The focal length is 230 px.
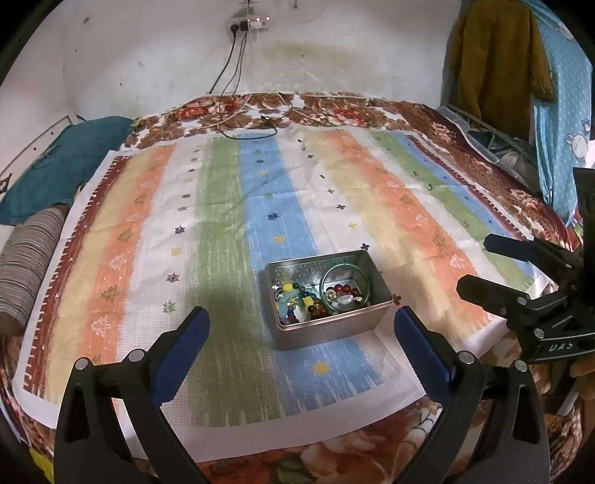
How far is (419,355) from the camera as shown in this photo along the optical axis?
0.080 m

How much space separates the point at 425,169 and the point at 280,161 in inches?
19.07

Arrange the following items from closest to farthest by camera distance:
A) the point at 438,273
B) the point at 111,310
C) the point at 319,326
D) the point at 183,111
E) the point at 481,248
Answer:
the point at 319,326 → the point at 111,310 → the point at 438,273 → the point at 481,248 → the point at 183,111

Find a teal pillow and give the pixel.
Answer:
(55, 168)

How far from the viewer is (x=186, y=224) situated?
1.324ft

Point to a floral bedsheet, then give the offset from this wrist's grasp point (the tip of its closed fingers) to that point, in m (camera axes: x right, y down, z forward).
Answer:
[334, 107], offset (0.146, -0.649, 0.752)

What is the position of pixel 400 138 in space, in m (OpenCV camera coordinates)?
(0.416, -0.450, 0.820)

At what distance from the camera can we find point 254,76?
808 mm

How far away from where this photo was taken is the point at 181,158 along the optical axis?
0.581m

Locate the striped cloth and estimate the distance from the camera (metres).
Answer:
(222,230), 0.402 metres

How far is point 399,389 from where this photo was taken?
0.211 meters

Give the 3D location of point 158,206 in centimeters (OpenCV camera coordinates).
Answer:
(-31.9, -8.7, 43.3)

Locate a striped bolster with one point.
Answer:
(26,260)

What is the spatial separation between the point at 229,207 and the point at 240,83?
76.0 cm

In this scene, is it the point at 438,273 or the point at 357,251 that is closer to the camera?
the point at 357,251

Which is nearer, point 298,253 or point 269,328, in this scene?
point 269,328

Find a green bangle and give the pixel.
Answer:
(345, 281)

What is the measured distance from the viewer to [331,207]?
1.523 feet

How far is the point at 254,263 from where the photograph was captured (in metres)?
0.359

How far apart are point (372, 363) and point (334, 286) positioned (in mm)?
129

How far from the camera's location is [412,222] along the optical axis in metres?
0.463

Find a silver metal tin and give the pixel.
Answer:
[334,330]

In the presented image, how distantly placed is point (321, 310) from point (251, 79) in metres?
1.012
